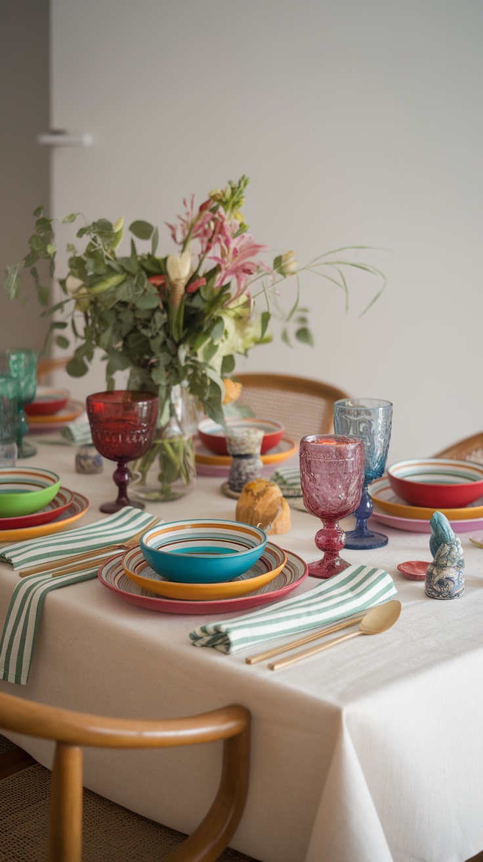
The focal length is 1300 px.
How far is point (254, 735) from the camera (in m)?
1.30
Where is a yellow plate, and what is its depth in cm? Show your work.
Pixel: (206, 590)
Edge pixels: (132, 580), (278, 573)
Apparent size = √((278 − 132)² + (580 − 573)²) = 146 px
Real size ≈ 16.6 cm
Distance = focal length × real size ÷ apparent size = 1300 × 16.6 ÷ 146 = 147.8 cm
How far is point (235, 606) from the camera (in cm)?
146.2
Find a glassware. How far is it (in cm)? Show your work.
Pixel: (375, 457)
Edge pixels: (365, 398), (367, 546)
Apparent size = √((367 − 365)² + (546 − 398)²) = 148 px
Real size ≈ 19.4 cm
Distance = focal length × real size ÷ apparent size = 1300 × 19.4 ÷ 148 = 170.4 cm
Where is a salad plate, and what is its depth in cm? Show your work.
Pixel: (197, 608)
Edge pixels: (104, 585), (304, 580)
Apparent size = √((304 − 104)² + (585 − 580)²) = 200 px
Real size ≈ 22.9 cm
Distance = focal length × real size ÷ apparent size = 1300 × 22.9 ÷ 200 = 148.8 cm
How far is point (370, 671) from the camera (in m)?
1.32
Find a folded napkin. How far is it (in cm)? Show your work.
Pixel: (301, 610)
Edge pixels: (193, 645), (392, 581)
Apparent size = √((392 − 193)² + (645 − 581)²) = 209 px
Real size ≈ 23.0 cm
Distance = focal length × real size ÷ apparent size = 1300 × 23.0 ÷ 209 = 143.1 cm
